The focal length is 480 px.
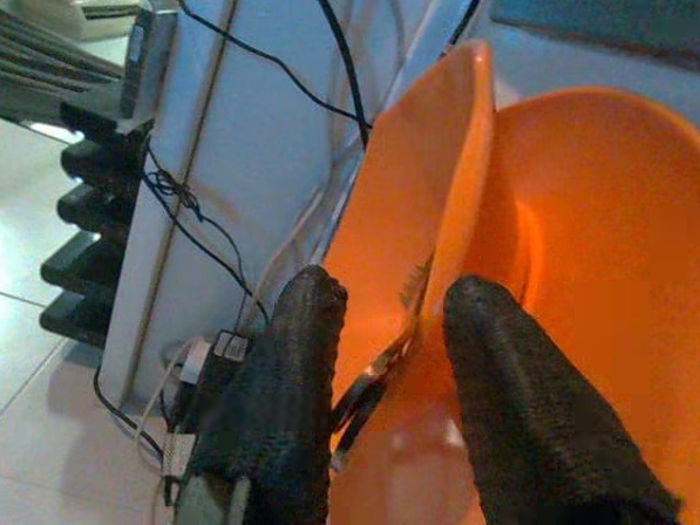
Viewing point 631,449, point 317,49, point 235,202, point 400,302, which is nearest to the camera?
point 631,449

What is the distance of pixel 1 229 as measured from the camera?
2.832 feet

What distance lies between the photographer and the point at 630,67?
0.177 m

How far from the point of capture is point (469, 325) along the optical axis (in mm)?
85

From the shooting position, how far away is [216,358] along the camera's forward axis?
1.748 feet

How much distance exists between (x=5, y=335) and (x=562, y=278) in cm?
80.7

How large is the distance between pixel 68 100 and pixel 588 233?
53.6cm

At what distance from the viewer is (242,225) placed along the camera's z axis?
521mm

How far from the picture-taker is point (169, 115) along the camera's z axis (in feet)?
1.452

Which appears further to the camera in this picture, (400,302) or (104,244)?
(104,244)

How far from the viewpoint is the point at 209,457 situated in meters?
0.060

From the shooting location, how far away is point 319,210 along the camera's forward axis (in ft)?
1.651

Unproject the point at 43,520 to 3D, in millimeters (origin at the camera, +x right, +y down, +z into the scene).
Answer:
(-352, 297, 539)

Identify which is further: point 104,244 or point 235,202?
point 104,244

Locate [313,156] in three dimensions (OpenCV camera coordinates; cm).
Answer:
(-3.7, -10.5, 47.4)

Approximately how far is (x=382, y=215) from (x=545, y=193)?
0.357 feet

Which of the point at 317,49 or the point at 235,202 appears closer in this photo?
the point at 317,49

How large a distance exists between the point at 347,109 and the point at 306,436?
1.364ft

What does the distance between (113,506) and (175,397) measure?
0.164m

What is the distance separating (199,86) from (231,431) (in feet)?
1.407

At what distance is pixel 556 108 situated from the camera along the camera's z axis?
0.593 feet

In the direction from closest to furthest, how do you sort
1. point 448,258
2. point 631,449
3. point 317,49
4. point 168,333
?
point 631,449 → point 448,258 → point 317,49 → point 168,333

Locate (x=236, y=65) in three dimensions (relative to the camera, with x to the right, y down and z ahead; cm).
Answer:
(-10.4, -18.0, 43.2)
